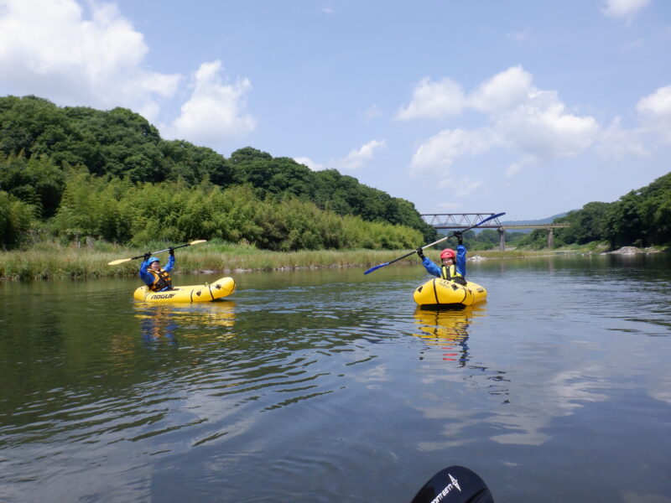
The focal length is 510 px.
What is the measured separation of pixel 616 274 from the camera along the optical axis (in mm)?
20828

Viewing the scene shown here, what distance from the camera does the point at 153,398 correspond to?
4.79m

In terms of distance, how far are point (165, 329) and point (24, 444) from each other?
16.2 feet

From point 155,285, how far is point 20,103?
51.0 meters

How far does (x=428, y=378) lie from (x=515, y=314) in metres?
5.24

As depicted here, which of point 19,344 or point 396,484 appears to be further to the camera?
point 19,344

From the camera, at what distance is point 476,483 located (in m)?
2.66

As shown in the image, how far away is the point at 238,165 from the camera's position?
7306 cm

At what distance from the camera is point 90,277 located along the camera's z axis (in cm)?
2175

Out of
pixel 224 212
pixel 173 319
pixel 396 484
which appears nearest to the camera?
pixel 396 484

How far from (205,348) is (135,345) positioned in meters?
1.11

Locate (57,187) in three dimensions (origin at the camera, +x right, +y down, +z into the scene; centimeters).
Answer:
(-2068, -477, 3778)

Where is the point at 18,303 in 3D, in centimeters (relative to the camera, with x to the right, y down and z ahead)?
(-788, 128, 1265)

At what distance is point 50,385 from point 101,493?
278 cm

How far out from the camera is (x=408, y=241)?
72.6 meters

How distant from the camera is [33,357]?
21.7ft

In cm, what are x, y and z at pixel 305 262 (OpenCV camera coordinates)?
(-183, 70, 3123)

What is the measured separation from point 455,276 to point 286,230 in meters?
35.1

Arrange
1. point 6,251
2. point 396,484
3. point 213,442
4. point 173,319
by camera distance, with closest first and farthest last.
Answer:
point 396,484, point 213,442, point 173,319, point 6,251

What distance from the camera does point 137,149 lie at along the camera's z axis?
5488cm

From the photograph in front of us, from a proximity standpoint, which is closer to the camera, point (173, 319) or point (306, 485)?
point (306, 485)

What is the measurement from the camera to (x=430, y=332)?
8.17 m

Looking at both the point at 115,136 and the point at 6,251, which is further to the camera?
the point at 115,136
